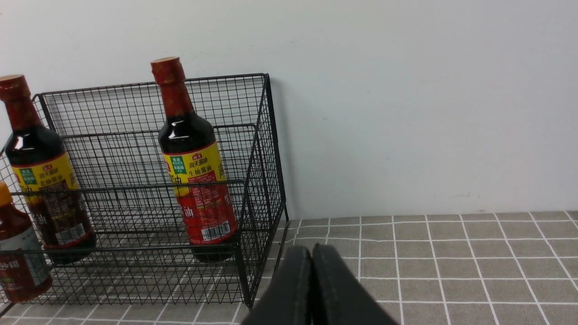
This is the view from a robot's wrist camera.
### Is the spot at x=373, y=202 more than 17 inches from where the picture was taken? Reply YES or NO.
YES

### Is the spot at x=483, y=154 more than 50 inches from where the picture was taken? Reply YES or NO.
NO

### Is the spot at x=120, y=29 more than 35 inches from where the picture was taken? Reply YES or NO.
NO

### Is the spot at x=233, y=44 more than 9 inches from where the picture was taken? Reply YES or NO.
YES

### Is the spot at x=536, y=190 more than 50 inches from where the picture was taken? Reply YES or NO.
NO

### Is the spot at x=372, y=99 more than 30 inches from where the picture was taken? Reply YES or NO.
NO

